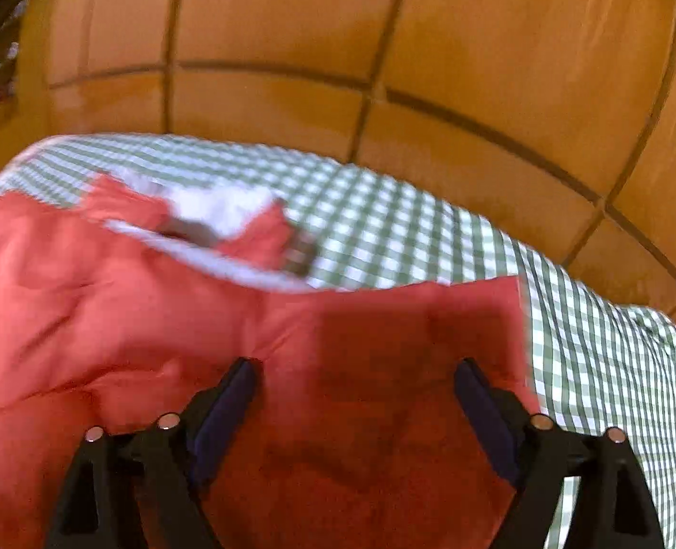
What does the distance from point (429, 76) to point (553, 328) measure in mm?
351

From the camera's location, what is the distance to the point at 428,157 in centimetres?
38.5

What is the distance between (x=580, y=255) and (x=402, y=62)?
0.419 meters

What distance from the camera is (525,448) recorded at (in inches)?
2.29

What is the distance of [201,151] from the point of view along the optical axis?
412 millimetres

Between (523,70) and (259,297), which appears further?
(523,70)

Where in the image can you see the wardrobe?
(450, 38)

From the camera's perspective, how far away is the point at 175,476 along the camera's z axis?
0.157 feet

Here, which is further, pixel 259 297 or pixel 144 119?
pixel 144 119

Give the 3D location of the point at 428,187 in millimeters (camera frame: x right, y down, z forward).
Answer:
(136, -132, 414)

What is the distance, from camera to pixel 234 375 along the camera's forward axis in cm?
10.2

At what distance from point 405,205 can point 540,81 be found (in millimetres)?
266

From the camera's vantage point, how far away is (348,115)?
380 millimetres

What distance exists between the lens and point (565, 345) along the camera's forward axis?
257 mm

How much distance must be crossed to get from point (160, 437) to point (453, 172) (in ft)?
1.433

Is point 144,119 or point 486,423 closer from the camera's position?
point 486,423

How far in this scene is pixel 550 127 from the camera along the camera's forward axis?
0.929ft

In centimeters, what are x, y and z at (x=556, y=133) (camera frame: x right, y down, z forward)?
(29.6, -19.9, 28.4)
